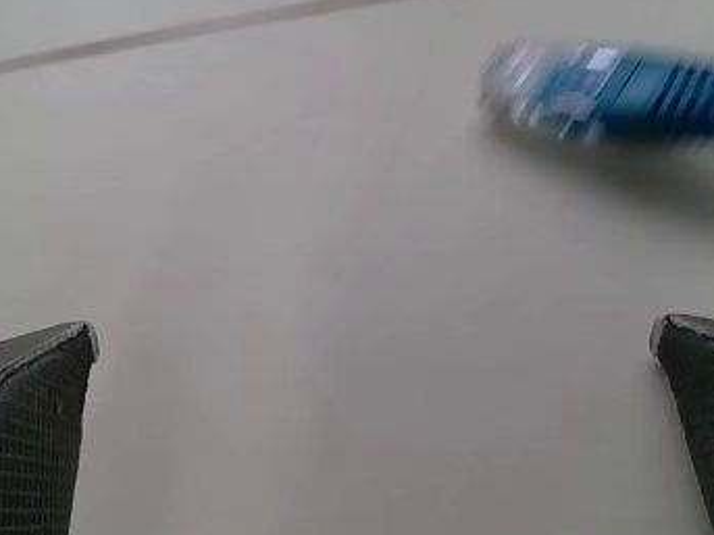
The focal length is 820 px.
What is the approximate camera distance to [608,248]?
119mm

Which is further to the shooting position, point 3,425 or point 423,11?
point 423,11

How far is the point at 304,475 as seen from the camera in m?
0.11

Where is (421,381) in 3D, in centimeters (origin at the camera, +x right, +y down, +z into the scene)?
(0.9, 1.6, 11.3)

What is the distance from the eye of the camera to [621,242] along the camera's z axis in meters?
0.12

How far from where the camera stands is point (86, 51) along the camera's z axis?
17.9 centimetres

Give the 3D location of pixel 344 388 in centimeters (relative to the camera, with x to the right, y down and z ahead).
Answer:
(-0.2, 1.7, 11.5)

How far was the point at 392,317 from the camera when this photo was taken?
12.0 cm

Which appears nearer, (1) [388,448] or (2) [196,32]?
(1) [388,448]

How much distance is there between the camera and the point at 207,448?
0.11 meters

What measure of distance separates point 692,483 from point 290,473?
0.161ft

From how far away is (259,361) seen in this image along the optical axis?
0.12m

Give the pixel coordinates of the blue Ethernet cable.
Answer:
(629, 94)

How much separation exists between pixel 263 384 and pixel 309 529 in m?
0.02

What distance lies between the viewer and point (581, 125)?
12.0 centimetres

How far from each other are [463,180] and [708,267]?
38 millimetres

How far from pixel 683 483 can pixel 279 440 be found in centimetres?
5.1

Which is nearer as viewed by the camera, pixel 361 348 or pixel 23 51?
pixel 361 348
